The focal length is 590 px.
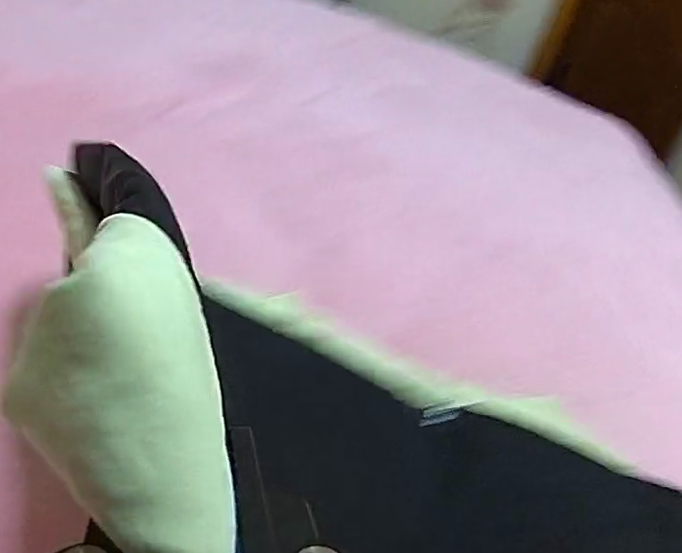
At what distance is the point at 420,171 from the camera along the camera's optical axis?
659 mm

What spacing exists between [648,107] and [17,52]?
264.7cm

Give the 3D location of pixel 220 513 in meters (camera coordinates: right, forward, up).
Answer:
(-0.017, 0.082, -0.035)

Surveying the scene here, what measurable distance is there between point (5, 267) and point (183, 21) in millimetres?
643

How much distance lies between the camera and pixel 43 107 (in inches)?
19.92

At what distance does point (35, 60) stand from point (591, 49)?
2.44 metres

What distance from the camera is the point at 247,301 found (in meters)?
0.39

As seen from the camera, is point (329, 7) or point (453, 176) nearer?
point (453, 176)

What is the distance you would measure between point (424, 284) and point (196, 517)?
417 millimetres

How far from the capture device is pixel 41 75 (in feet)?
1.84

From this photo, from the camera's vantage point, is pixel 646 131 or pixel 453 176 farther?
pixel 646 131

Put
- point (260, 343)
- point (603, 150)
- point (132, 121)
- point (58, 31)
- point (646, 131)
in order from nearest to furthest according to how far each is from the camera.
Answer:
point (260, 343)
point (132, 121)
point (58, 31)
point (603, 150)
point (646, 131)

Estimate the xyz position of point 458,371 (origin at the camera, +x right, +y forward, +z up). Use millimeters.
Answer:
(86, 418, -65)

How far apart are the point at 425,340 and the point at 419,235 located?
0.14 metres

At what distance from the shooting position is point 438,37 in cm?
190.8

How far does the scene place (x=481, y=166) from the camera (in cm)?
74.0

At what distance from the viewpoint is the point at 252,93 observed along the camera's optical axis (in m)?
0.68

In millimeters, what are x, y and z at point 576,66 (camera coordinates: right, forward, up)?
(1100, 2413, 916)

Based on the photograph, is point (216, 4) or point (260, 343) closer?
point (260, 343)

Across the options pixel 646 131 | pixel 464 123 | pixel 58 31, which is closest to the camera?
pixel 58 31

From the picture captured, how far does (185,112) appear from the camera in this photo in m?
0.58

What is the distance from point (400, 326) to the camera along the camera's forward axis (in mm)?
432

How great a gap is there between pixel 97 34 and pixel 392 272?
0.53 metres
